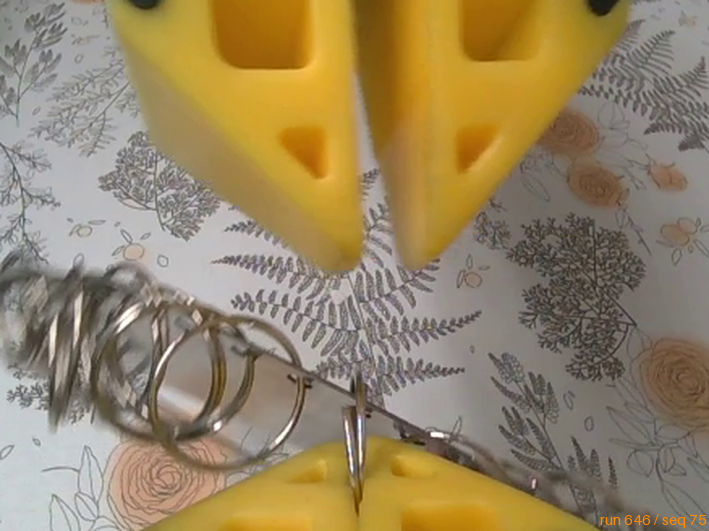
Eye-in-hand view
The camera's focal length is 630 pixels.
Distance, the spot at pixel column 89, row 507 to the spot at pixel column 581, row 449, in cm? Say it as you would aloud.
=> seventeen centimetres
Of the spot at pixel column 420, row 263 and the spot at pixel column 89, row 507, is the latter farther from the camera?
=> yes
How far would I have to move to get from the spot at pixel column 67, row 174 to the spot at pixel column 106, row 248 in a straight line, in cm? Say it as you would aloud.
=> five centimetres
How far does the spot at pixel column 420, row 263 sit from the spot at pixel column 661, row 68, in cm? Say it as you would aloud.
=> thirty-six centimetres
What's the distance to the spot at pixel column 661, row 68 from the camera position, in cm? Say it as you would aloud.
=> thirty-seven centimetres
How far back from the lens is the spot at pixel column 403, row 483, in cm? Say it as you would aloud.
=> eight centimetres
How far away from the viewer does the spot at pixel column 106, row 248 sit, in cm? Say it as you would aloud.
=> twenty-seven centimetres
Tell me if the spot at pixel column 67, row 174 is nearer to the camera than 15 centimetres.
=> no
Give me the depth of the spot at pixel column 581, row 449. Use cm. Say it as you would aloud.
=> twenty-three centimetres
